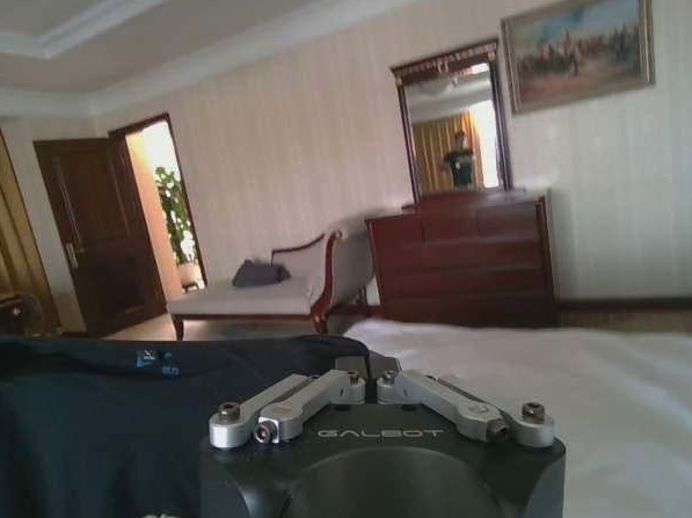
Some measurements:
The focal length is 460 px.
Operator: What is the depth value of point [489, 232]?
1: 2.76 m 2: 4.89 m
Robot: 1
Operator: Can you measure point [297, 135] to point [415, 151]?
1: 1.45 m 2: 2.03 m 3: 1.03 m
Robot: 3
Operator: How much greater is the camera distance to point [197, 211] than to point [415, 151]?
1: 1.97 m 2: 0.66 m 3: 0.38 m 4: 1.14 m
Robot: 4
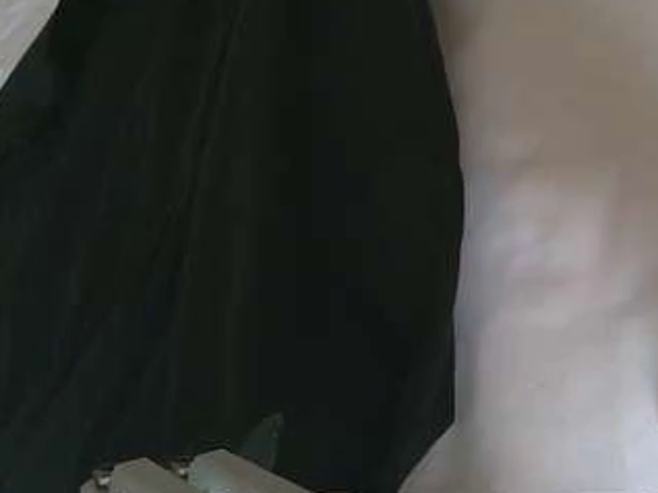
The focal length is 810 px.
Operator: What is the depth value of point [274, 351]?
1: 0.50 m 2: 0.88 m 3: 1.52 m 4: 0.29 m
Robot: 4
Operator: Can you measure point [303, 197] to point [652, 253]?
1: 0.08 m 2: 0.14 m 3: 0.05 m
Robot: 2
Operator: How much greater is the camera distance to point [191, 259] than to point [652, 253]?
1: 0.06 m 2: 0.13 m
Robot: 2
